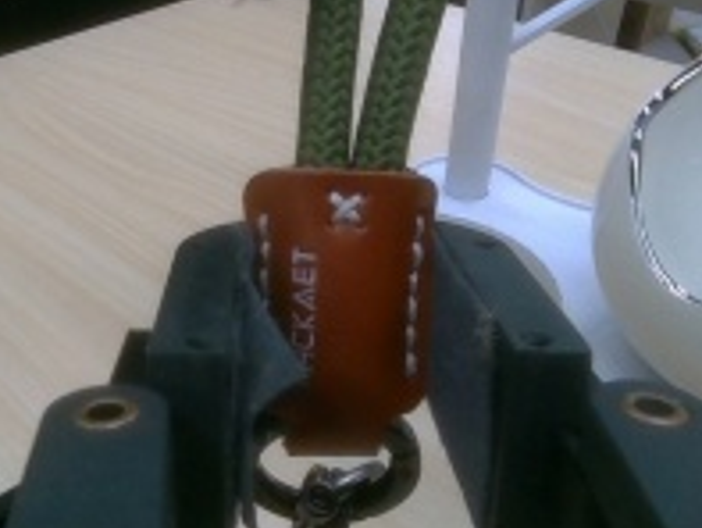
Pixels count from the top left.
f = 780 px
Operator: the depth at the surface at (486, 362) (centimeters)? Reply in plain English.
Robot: The distance from the camera to the surface at (486, 362) is 7.4 cm.
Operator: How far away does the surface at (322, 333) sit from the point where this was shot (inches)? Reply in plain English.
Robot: The depth of the surface at (322, 333) is 3.3 in.
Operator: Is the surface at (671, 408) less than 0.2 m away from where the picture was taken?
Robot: Yes.
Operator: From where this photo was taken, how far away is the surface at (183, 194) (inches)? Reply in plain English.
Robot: Along the camera's viewing axis, the surface at (183, 194) is 14.4 in out.
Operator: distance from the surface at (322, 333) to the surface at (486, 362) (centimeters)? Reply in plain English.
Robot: Straight-line distance, the surface at (322, 333) to the surface at (486, 362): 1.9 cm.
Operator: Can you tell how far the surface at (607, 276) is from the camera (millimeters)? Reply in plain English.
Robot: Measured from the camera, the surface at (607, 276) is 243 mm away.
